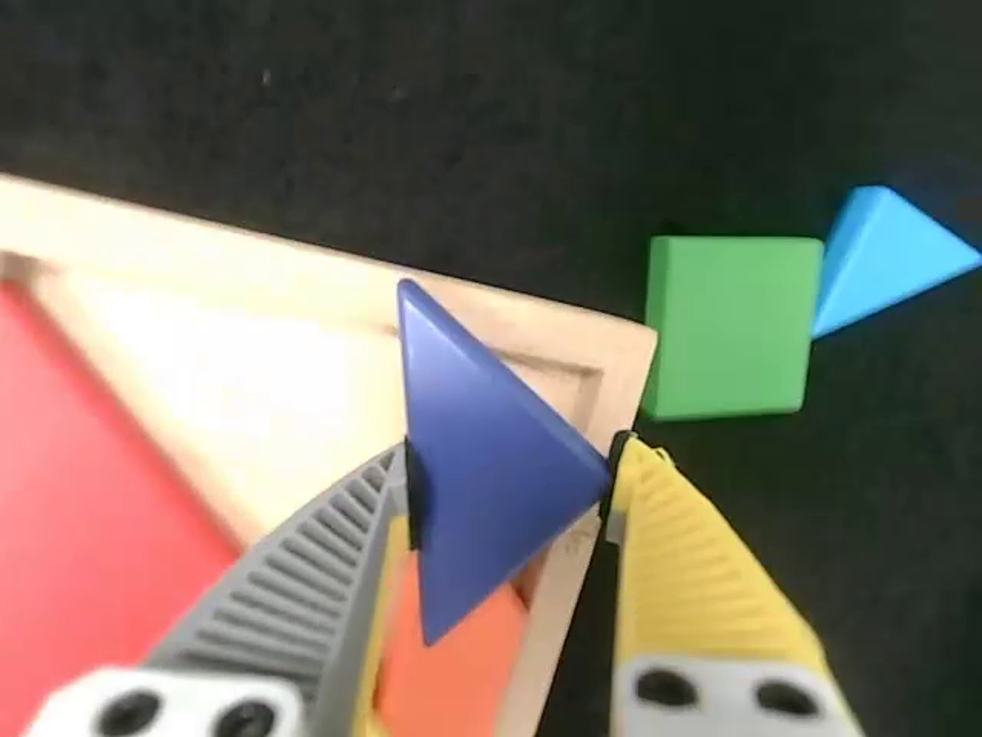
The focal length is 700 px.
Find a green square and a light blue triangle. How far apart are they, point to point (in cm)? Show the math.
Green square: pixel (729, 323), depth: about 14.0 cm
Light blue triangle: pixel (883, 261), depth: about 14.9 cm
Gap in the image plane: about 3.8 cm
Depth gap = 14.9 - 14.0 = 0.9 cm
Total distance = sqrt(gap in the image plane^2 + depth gap^2) = sqrt(3.8^2 + 0.9^2) = 3.9 cm
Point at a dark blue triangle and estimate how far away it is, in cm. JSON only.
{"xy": [477, 469], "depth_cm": 11.8}
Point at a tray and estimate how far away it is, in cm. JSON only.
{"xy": [293, 277], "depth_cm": 11.5}
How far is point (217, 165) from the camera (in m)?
0.116
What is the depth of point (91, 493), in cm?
11.5
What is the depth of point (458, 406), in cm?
11.4
